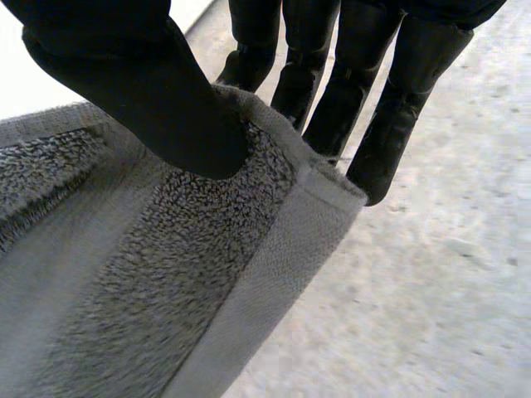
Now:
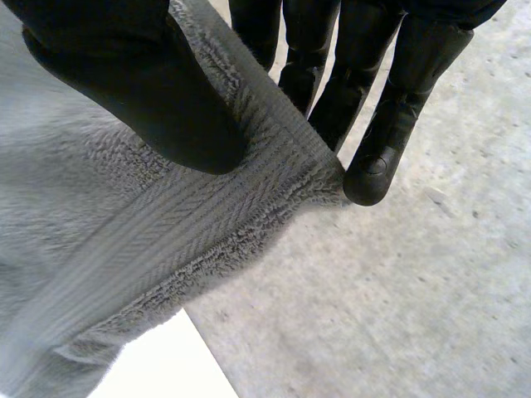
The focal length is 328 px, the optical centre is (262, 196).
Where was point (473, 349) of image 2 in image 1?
out of view
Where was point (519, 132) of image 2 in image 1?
[527, 166]
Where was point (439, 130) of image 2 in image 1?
[443, 177]
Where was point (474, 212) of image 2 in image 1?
[512, 259]
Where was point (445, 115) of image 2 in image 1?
[446, 161]
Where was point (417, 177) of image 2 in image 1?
[434, 230]
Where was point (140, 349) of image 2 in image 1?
out of view
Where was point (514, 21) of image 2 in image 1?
[483, 66]
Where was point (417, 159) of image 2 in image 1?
[429, 211]
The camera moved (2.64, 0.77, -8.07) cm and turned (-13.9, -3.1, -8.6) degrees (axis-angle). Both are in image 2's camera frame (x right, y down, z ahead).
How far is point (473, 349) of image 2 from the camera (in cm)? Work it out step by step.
In image 1: out of view, so can't triangulate
Estimated depth ~ 55.9 cm
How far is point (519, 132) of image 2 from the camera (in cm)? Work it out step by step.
In image 1: (527, 166)
Lens distortion: small
With the camera's turn undone = (527, 166) rotated by (13.9, 3.1, 8.6) degrees = (577, 125)
Disparity in x = 577 - 519 = 58 px
Pixels from centre = 577 - 262 = 315 px
Depth = (focal length * move right - pixels from centre * move ahead) / disparity = (328 * 2.64 - 315 * (-8.07)) / 58 = (865.92 - (-2542.05)) / 58 = 3407.97 / 58 = 58.8 cm
